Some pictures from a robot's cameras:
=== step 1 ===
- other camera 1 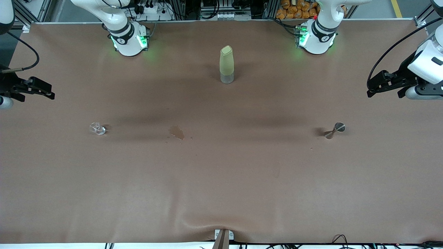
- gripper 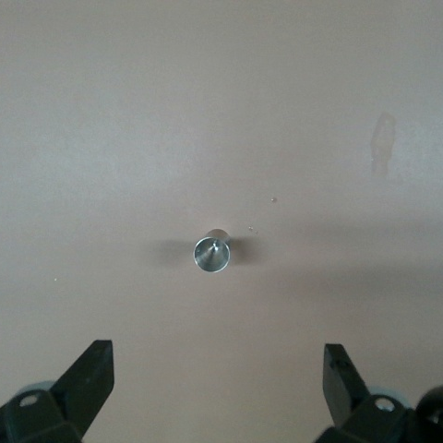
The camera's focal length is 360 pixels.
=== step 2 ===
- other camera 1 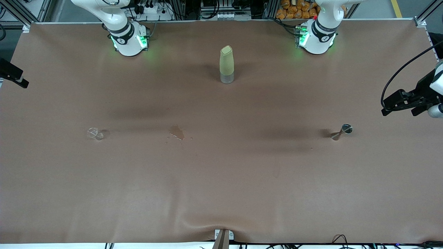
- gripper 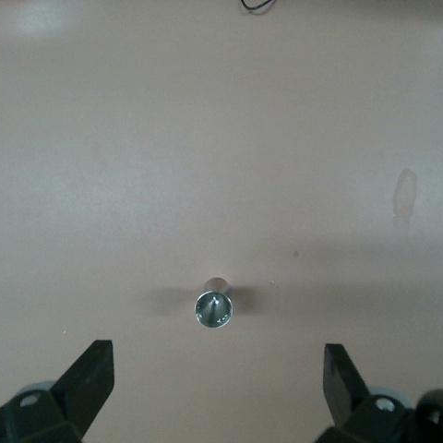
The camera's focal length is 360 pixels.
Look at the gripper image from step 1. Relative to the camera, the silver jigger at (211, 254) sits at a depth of fifty-one centimetres.
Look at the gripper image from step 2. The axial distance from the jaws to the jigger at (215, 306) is thirty centimetres.
